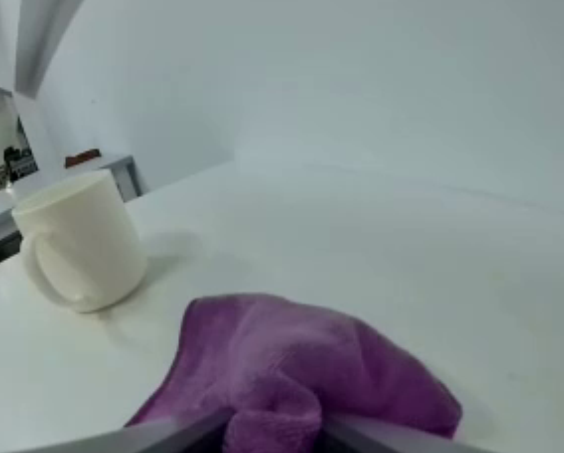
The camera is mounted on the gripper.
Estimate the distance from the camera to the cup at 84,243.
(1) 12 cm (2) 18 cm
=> 2
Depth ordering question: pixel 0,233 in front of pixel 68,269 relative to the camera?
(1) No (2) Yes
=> 1
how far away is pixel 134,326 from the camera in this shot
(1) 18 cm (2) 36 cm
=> 1
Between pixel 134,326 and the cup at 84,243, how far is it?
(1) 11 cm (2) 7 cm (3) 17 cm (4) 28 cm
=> 2
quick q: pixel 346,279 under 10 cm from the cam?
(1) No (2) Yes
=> 1
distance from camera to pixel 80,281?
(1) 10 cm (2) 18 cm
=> 2
